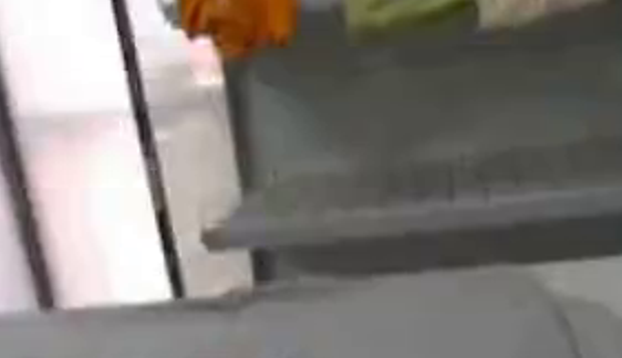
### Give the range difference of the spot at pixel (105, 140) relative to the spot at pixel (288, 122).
35 cm

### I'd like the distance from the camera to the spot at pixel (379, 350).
49 cm

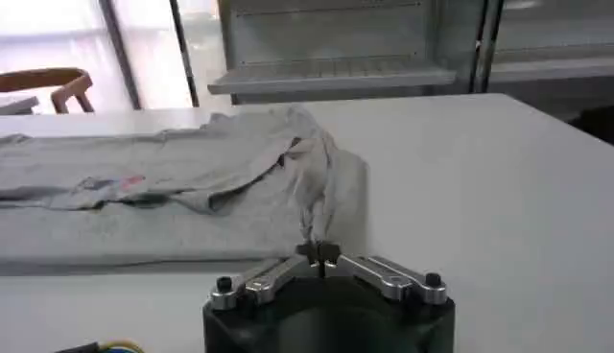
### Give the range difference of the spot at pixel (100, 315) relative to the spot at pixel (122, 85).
-163 cm

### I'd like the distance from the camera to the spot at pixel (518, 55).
133 cm

